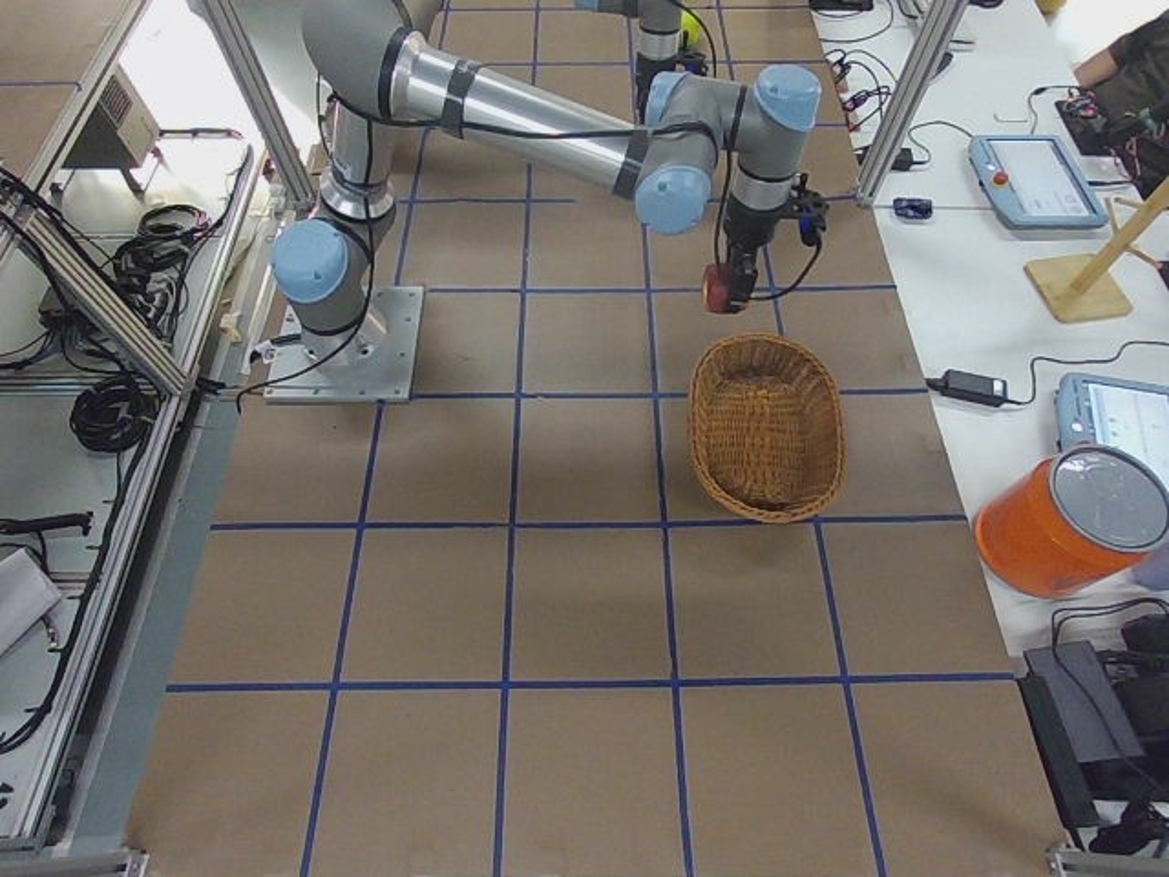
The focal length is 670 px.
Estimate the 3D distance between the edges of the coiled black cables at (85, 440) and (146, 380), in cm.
22.2
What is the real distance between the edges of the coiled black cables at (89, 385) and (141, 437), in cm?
24.6
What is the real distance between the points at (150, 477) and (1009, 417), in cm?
207.1
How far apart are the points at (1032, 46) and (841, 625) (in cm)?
178.4
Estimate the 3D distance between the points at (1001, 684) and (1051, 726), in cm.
7.3
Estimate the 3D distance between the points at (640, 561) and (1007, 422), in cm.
75.2
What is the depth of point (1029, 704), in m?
0.93
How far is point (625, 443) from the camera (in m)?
1.14
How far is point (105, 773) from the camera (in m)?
1.62
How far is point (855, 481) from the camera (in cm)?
109.3
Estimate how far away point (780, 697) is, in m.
0.94
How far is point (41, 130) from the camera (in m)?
1.50
